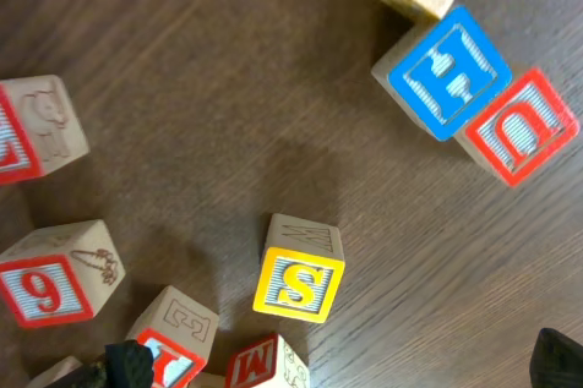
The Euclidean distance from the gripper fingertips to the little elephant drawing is 128 mm.
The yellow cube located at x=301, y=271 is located 60 mm from the end effector's fingertips.
